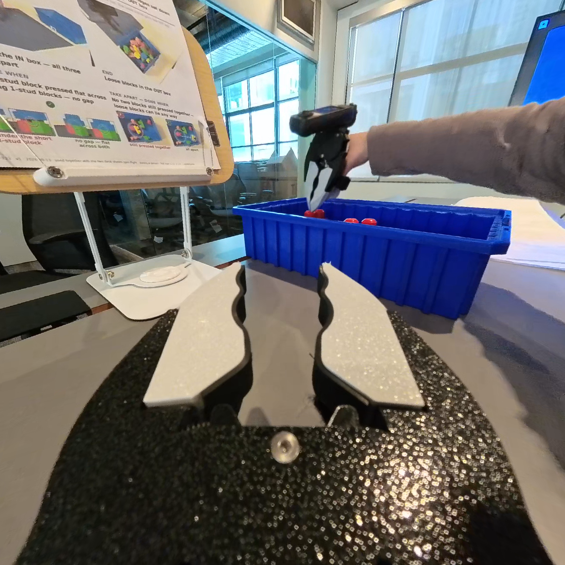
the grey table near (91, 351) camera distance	9.5 in
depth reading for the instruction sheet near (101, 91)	11.4 in
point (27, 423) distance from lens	6.8 in
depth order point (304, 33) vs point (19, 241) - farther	Point (304, 33)
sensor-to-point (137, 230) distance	127.9 in
